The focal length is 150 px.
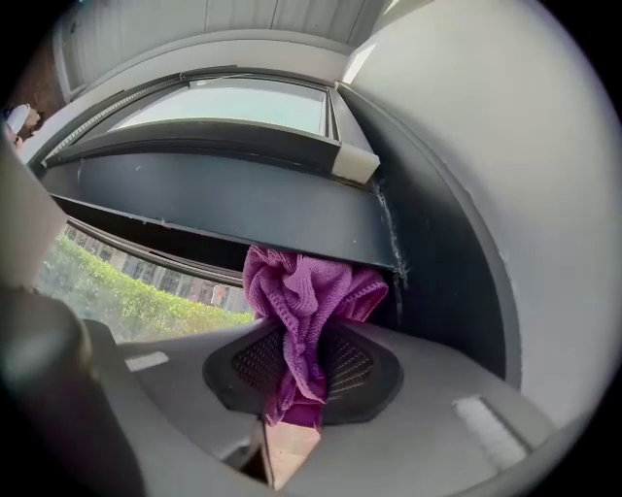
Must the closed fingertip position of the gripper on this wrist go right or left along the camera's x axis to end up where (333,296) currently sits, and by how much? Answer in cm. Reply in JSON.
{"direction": "right", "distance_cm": 2.4}

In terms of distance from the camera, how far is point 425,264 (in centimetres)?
7.4

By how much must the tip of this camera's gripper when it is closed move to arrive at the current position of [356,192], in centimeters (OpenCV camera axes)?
(4.8, -9.9, 1.3)

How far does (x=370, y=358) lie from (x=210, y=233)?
0.383ft

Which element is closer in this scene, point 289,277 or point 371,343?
point 371,343

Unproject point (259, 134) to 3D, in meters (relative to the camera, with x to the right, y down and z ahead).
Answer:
(-0.037, -0.086, 0.094)

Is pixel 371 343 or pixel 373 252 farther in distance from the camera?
pixel 373 252

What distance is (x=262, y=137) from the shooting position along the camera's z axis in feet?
0.31

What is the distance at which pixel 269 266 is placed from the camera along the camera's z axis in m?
0.10

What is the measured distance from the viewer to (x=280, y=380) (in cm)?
9.2

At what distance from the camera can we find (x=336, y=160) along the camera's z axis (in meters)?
0.11

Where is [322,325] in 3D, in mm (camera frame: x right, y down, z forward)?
(9, 52, 90)

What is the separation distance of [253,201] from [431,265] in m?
0.13

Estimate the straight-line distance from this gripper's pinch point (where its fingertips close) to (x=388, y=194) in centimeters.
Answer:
12.8

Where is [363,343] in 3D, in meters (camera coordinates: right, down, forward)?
(0.029, 0.050, 0.065)

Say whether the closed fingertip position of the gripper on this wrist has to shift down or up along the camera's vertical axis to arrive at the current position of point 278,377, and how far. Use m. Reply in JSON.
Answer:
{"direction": "down", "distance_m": 0.048}

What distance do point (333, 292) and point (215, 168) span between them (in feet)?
0.40

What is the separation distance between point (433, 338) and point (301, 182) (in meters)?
0.14

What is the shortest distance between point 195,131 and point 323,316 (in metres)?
0.17

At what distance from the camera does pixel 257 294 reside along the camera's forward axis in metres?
0.10

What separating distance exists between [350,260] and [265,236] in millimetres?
58

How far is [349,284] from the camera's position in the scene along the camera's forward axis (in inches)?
3.81

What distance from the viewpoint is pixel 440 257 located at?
0.199ft

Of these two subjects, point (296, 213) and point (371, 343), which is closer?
point (371, 343)

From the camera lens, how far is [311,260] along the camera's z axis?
93mm
